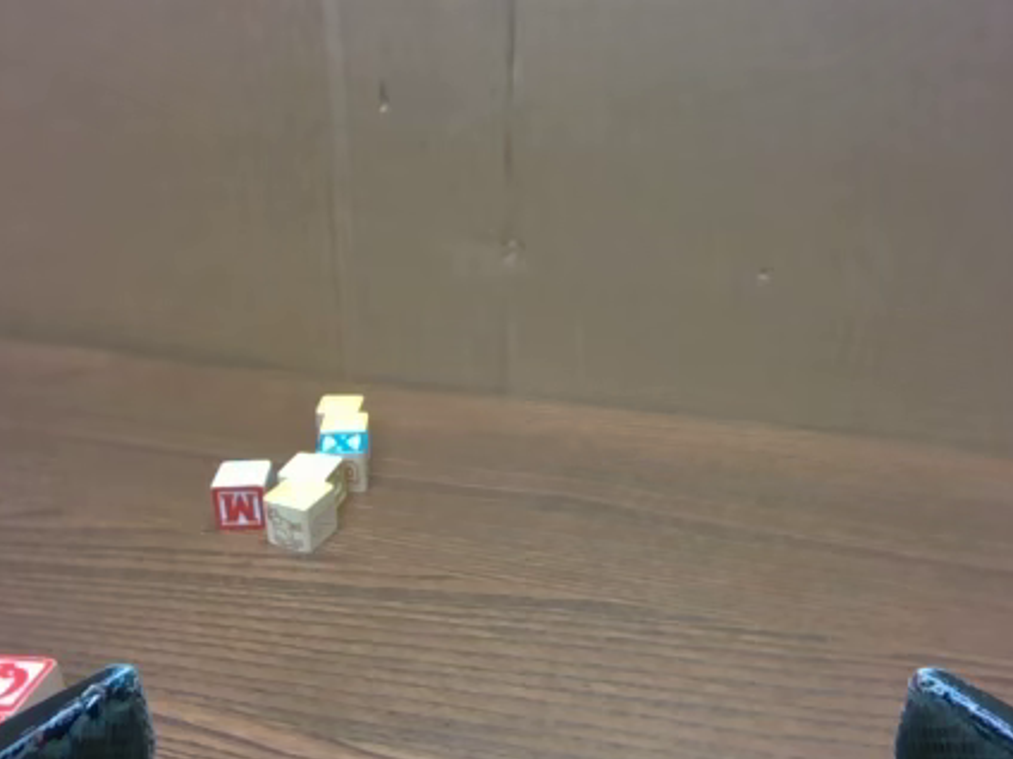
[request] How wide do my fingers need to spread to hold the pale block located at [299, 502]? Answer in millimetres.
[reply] 37
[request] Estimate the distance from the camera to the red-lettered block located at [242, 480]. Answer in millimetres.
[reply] 454
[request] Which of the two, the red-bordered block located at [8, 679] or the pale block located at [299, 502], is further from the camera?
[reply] pale block
